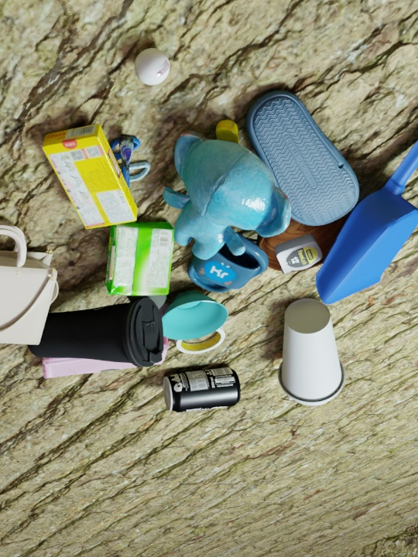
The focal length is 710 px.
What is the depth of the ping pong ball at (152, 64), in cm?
80.3
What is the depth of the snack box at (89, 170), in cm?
91.8
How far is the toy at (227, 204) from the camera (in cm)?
94.5
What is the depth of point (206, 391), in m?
1.413
